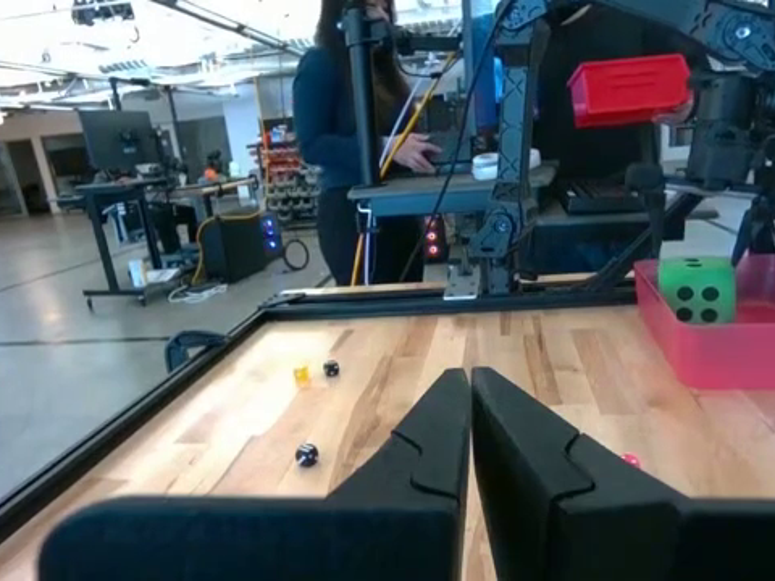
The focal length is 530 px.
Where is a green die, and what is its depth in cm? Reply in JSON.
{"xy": [696, 280], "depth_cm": 58.4}
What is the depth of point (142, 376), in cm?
290.6
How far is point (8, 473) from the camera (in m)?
2.09
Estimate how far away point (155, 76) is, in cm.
521.4
